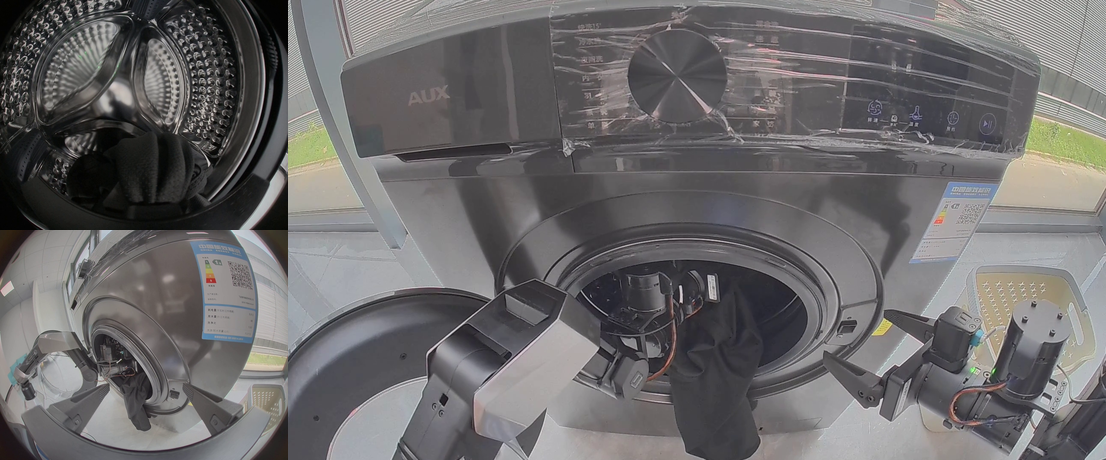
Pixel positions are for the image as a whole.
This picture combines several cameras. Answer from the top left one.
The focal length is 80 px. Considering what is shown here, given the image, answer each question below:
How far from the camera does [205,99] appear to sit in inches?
7.64

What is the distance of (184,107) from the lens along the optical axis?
26.9 cm

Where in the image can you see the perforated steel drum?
[204,74]

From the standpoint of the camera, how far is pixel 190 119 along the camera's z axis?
249mm

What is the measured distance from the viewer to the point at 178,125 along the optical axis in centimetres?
28.1

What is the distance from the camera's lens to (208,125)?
18.7 centimetres

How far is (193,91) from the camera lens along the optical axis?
0.230 m

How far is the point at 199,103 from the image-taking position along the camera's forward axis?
8.48 inches
